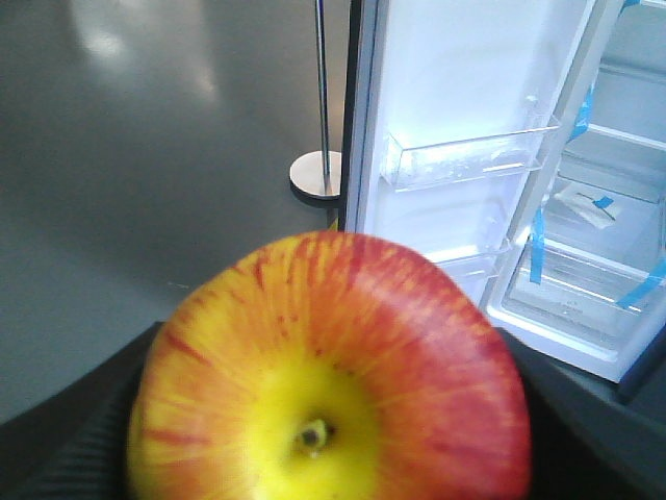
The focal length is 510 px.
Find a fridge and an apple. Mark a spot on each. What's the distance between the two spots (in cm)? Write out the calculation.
Fridge: at (505, 145), depth ≈ 82.2 cm
Apple: at (331, 370), depth ≈ 8.5 cm
Gap across the image ≈ 32.2 cm
Depth gap = 82.2 − 8.5 = 73.7 cm
Distance = √(gap across the image² + depth gap²) = √(32.2² + 73.7²) = 80.4 cm
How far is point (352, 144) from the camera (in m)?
0.821
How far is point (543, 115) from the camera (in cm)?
84.5
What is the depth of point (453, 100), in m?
0.811
